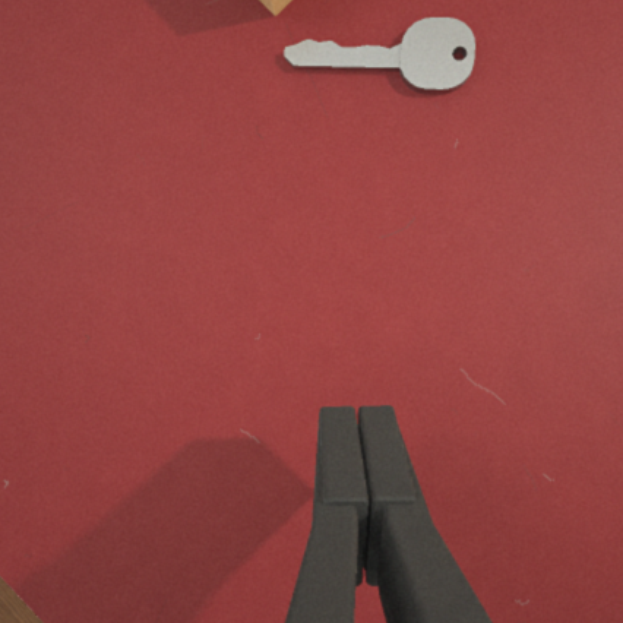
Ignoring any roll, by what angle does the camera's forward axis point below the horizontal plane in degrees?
83 degrees
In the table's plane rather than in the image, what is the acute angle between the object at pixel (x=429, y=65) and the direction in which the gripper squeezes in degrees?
6 degrees
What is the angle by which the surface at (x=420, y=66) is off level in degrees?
0 degrees
